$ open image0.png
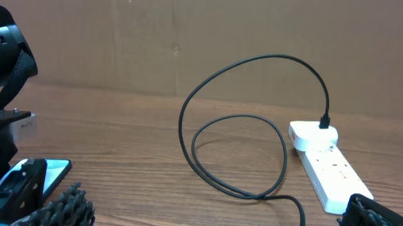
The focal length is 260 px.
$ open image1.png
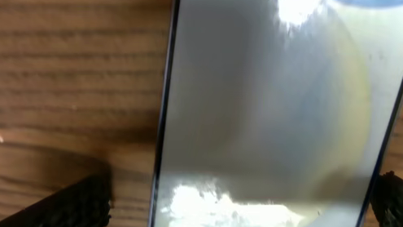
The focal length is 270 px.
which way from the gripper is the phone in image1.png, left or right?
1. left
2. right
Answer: 2. right
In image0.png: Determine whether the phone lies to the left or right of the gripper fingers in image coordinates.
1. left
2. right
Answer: 1. left
